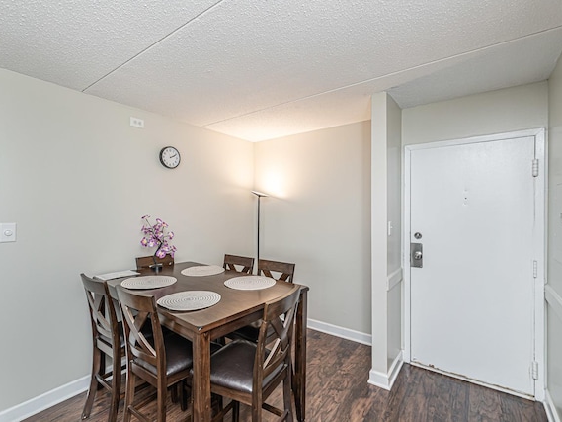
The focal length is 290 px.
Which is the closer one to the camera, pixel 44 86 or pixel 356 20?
pixel 356 20

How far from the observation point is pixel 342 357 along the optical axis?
9.05 ft

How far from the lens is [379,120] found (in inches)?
91.6

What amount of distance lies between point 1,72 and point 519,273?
12.8ft

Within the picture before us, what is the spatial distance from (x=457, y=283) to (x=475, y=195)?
74 centimetres

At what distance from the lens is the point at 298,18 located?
138 cm

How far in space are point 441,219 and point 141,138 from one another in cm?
276

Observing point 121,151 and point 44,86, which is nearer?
point 44,86

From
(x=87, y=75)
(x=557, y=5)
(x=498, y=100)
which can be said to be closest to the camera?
(x=557, y=5)

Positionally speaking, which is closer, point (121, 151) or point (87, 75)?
point (87, 75)

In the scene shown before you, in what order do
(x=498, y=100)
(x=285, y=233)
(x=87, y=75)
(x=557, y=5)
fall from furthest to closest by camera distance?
(x=285, y=233)
(x=498, y=100)
(x=87, y=75)
(x=557, y=5)

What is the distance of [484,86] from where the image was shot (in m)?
2.21

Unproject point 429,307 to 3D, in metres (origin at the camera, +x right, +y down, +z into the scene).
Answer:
(1.30, 0.85, 2.57)

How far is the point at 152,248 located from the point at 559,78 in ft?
10.8

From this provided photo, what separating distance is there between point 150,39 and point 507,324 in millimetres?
3118

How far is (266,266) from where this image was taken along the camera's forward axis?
238 centimetres

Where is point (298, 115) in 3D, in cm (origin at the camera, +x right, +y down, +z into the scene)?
(17, -94, 283)

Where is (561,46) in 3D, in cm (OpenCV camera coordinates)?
(161, -94, 170)

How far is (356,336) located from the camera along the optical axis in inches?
122

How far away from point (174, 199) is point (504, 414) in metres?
3.14

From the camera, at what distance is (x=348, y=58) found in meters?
1.77

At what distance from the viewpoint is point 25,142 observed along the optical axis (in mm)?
1921

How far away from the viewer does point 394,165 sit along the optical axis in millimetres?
2501
